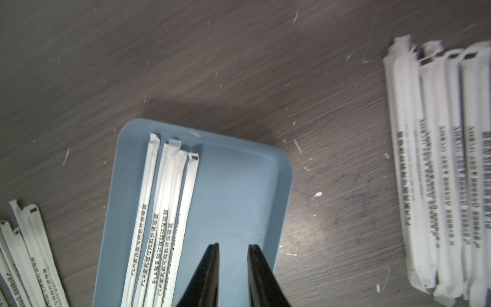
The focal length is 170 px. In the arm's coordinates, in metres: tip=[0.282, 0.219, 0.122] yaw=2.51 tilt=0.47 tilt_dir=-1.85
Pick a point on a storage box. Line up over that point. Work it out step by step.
Storage box: pixel (238, 186)
Where the gripper would land: (256, 198)
Gap right in the picture ≈ -0.019 m
Gap up in the picture ≈ 0.013 m
Picture right, in the arm's axes = (cos(yaw), sin(yaw)) = (cos(2.51), sin(2.51)) = (-0.807, 0.590)
Picture up, in the arm's axes = (-sin(yaw), cos(yaw)) = (-0.590, -0.807)
Move = gap right * picture right + gap up * picture up = -0.019 * (-0.807, 0.590) + 0.013 * (-0.590, -0.807) = (0.008, -0.022) m
Target = tip + move = (0.282, 0.219) + (0.008, -0.022) = (0.290, 0.197) m
Length of the move = sqrt(0.008^2 + (-0.022)^2) = 0.023 m
Lined up to begin with (within 0.02 m)? 0.023 >= 0.02, so no
